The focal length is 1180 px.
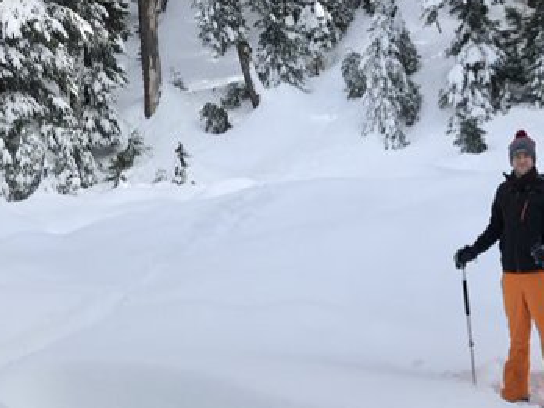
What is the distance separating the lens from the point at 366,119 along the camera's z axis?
27329mm

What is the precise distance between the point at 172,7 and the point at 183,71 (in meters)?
4.33

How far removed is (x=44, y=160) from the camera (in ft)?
72.4

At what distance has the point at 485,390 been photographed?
7.88 metres

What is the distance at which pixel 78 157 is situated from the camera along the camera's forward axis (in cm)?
2381

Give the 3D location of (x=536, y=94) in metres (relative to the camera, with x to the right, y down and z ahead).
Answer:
(5.59, -2.31, 24.39)

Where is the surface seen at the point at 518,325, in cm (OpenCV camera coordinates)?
(161, 80, 761)

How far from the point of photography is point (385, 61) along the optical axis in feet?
87.6

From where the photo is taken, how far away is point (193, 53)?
121ft

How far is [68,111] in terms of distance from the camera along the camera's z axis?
22.4 metres

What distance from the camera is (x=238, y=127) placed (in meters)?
30.8

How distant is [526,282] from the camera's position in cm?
759

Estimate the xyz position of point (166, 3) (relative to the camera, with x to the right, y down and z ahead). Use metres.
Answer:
(-3.20, -6.45, 39.29)

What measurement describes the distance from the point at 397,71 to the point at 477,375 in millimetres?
18813
